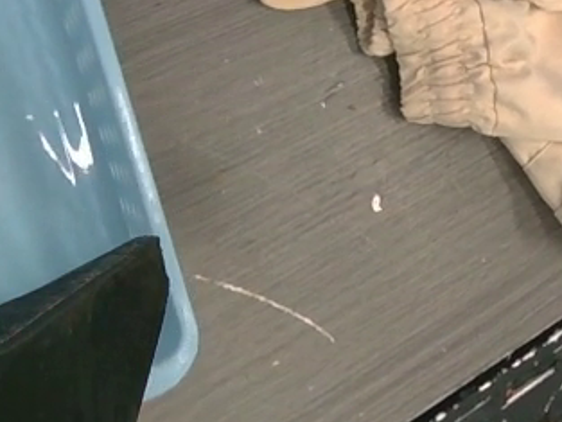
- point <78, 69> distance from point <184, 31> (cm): 5.0
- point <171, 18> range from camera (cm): 32.1
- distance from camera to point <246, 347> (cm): 34.6
